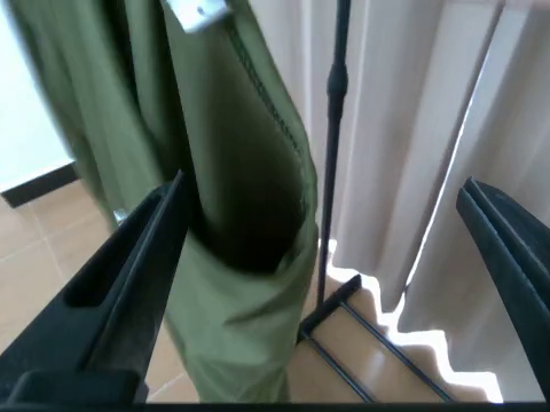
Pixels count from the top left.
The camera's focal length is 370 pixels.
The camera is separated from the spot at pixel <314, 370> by 1047 mm.
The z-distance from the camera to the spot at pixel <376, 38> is 622 mm.
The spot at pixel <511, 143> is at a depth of 564 mm.
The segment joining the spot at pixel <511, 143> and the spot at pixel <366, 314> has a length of 734 mm.
